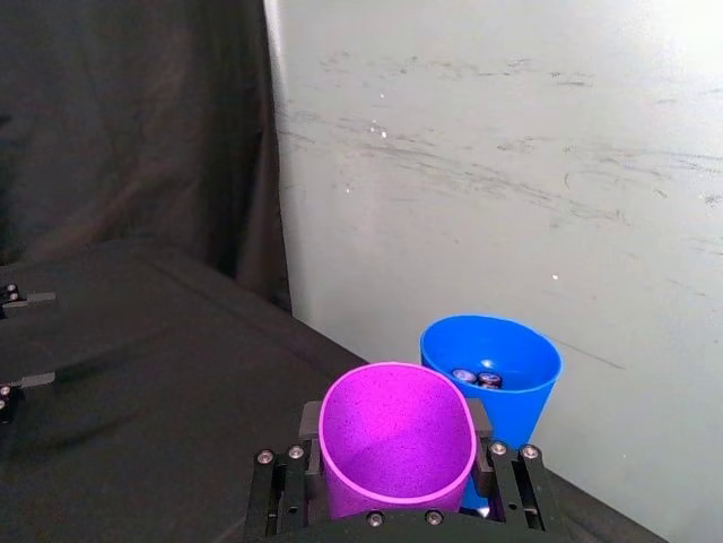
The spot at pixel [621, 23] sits 44.9 cm from the camera.
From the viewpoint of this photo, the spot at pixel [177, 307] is 57.2 cm away.
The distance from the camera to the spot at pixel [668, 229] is 47.4 cm.
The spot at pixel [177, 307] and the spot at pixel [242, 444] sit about 26.0 cm from each other.
